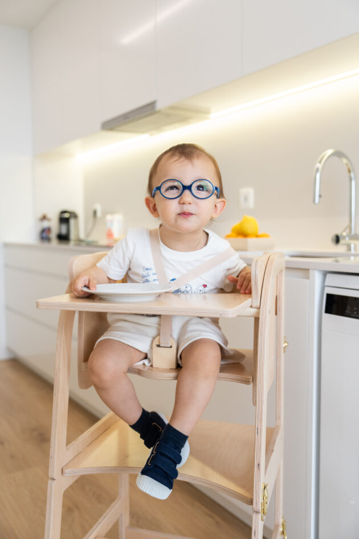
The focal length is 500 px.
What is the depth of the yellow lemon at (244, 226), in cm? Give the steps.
Edges: (230, 230), (258, 230)
Real span ≈ 10.0 cm
Span in the image = 258 - 230 = 28 px
Depth = focal length * real span / span in the image = 500 * 10.0 / 28 = 178.6 cm
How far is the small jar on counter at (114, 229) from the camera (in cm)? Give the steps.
Edges: (113, 213), (113, 244)
Real span ≈ 18.6 cm
Span in the image = 244 - 213 = 31 px
Depth = focal length * real span / span in the image = 500 * 18.6 / 31 = 300.0 cm
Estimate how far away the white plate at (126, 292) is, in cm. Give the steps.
Edges: (81, 289), (171, 289)
Real span ≈ 16.0 cm
Span in the image = 171 - 81 = 90 px
Depth = focal length * real span / span in the image = 500 * 16.0 / 90 = 88.9 cm
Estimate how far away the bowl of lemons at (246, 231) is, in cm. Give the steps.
Edges: (243, 216), (271, 249)
Real span ≈ 15.1 cm
Span in the image = sqrt((271 - 243)^2 + (249 - 216)^2) = 43 px
Depth = focal length * real span / span in the image = 500 * 15.1 / 43 = 175.6 cm
